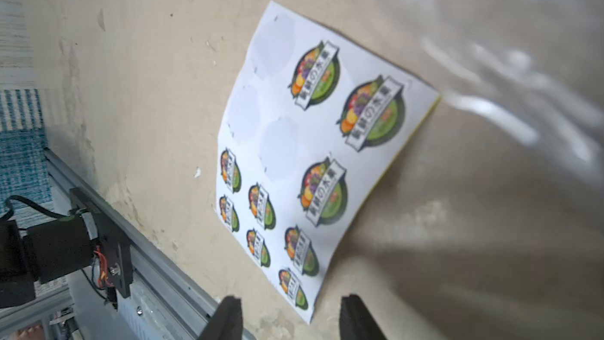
Operator: Find the gripper displacement, left-right and up-down in the camera view, that aligns it with the white sticker sheet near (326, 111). Give it in inches.
Robot: right by 0.5, up by 2.1
Operator: Along the direction of approach, how far does the white sticker sheet lie ahead of the tips? Give it in inches.
Robot: 1.4
